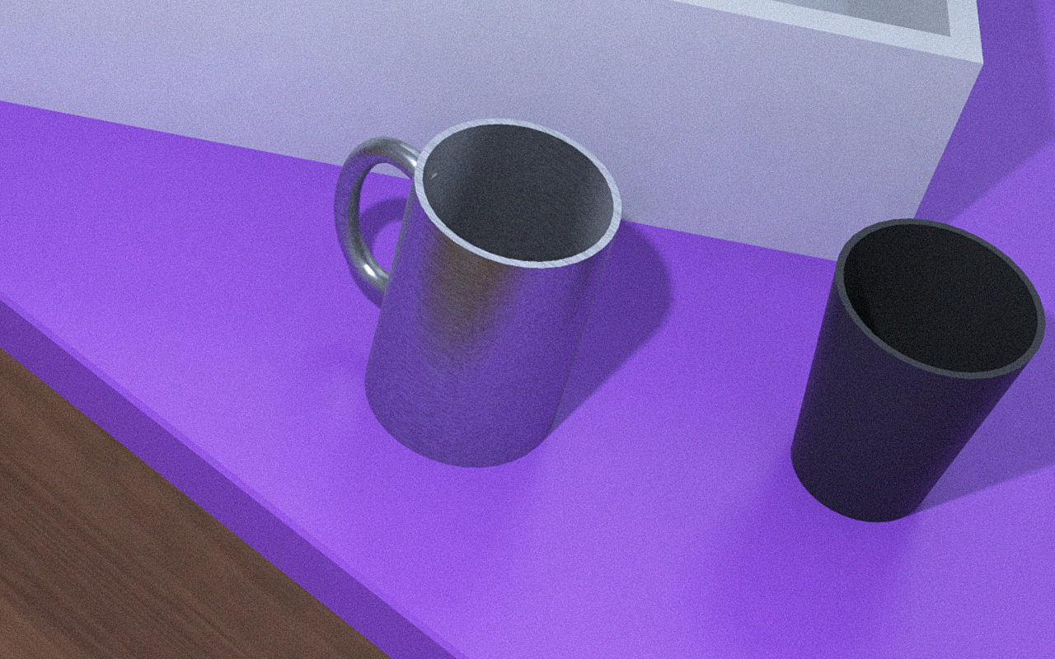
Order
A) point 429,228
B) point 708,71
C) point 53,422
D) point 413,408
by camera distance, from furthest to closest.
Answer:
point 53,422 > point 708,71 > point 413,408 > point 429,228

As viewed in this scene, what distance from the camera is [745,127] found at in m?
1.01

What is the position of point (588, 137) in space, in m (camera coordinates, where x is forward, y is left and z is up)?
(1.021, -0.025, 0.079)

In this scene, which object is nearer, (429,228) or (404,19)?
(429,228)

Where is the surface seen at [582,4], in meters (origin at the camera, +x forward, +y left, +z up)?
(0.971, -0.022, 0.128)

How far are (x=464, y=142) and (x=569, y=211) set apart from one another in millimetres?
50

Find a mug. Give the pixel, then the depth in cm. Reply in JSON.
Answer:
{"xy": [468, 306], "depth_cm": 88.0}

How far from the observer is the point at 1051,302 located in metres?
1.07

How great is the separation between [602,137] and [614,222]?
0.14 meters

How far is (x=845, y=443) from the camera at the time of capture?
93.5 centimetres

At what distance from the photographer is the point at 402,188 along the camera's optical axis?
103.9 cm

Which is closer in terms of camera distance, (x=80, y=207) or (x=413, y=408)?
(x=413, y=408)

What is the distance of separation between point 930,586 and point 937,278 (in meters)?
0.12

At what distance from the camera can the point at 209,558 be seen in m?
1.85

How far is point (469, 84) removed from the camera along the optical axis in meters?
1.00

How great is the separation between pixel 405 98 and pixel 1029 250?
0.29 meters

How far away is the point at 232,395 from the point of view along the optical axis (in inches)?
37.07

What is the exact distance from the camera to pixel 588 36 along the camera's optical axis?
0.98 m
